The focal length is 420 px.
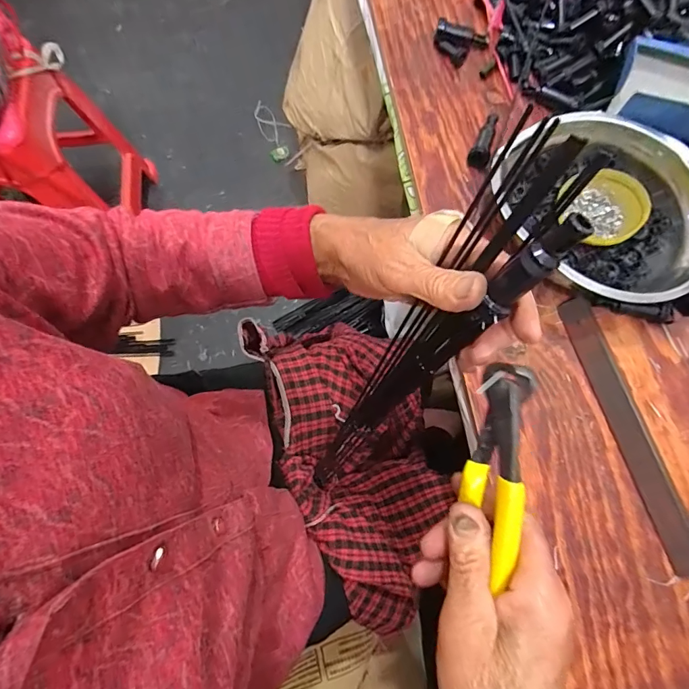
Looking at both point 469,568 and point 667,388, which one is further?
point 667,388

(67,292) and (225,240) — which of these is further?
(225,240)

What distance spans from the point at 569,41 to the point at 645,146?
190 millimetres

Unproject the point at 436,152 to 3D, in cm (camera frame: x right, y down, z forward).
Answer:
(10.6, -22.2, 49.0)

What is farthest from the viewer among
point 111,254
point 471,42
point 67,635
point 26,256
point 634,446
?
point 471,42

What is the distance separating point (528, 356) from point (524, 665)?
296mm

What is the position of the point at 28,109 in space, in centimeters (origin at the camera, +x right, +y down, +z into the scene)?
(-67.3, -49.9, 91.0)

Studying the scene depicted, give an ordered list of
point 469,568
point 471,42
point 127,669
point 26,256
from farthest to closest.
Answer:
point 471,42 → point 26,256 → point 469,568 → point 127,669

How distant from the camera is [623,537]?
1.249 ft

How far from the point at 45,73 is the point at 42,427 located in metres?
1.120

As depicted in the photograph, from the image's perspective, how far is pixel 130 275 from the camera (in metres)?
0.324

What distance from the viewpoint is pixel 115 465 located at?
0.664ft

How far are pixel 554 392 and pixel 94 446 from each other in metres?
0.396

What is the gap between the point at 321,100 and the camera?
37.30 inches

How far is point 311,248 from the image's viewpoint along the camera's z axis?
11.81 inches

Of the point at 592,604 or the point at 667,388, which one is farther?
the point at 667,388

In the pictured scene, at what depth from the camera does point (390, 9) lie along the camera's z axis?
0.550 meters

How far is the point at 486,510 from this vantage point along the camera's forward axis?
0.786 feet

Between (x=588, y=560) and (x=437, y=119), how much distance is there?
495mm

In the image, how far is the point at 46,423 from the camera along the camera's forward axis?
0.595 feet

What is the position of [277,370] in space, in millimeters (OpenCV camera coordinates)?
(-94, 37, 595)

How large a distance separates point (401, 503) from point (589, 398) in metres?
0.289

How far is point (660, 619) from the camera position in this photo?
0.365 m
